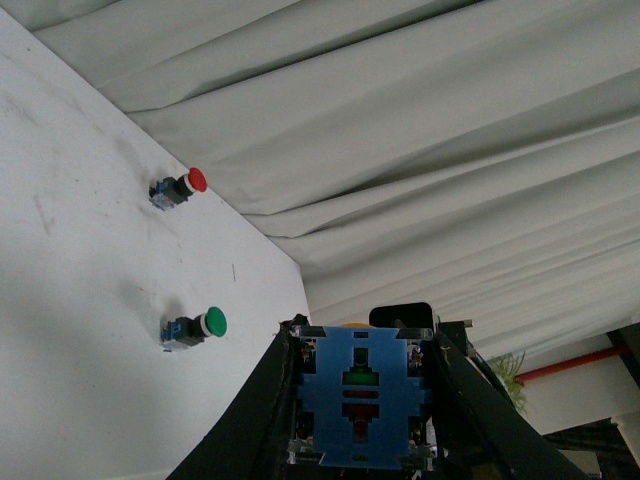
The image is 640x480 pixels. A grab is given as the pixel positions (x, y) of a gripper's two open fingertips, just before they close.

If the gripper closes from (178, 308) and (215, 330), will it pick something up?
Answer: Yes

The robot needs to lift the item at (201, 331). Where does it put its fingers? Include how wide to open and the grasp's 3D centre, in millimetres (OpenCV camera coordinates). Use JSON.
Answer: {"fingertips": [[189, 306], [204, 351]], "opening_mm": 57, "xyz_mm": [-148, 100, 475]}

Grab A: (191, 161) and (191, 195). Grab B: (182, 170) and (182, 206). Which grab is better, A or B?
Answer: B

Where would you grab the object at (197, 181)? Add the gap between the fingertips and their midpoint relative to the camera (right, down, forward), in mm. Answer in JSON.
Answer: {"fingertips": [[171, 169], [191, 205]], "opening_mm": 55, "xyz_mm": [-196, -81, 560]}

